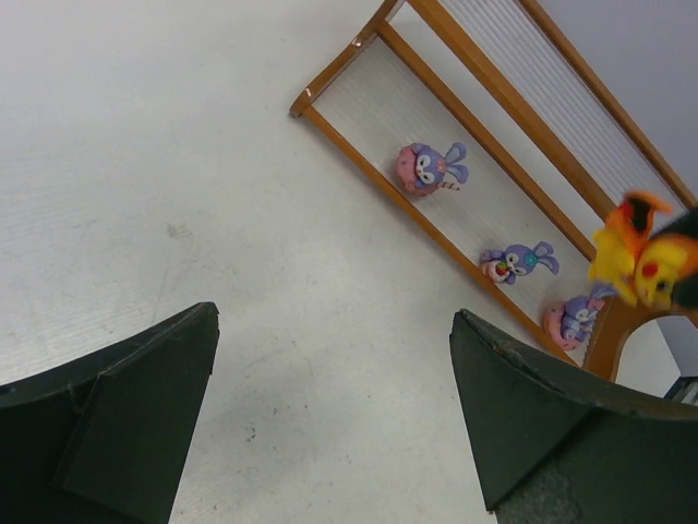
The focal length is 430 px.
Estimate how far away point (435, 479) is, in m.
0.41
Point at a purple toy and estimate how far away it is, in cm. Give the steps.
Position in the image: (513, 262)
Opposite edges: (483, 270), (552, 255)
Span in the image = sqrt((552 - 483)^2 + (270 - 255)^2) = 71 px
Actual span: about 7.4 cm
Depth = focal length * actual span / span in the image = 430 * 7.4 / 71 = 44.8 cm
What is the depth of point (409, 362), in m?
0.43
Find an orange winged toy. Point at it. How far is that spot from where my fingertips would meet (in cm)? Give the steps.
Where the fingertips would meet: at (332, 316), depth: about 14.9 cm
Orange winged toy: at (650, 268), depth: about 21.5 cm
Forward = object depth - fingertip depth = 21.5 - 14.9 = 6.6 cm
Right of the fingertips: about 15.9 cm
Down from the fingertips: about -1.7 cm
Straight-line distance = sqrt(forward^2 + right^2 + down^2) = sqrt(6.6^2 + 15.9^2 + (-1.7)^2) = 17.3 cm
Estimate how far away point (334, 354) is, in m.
0.39
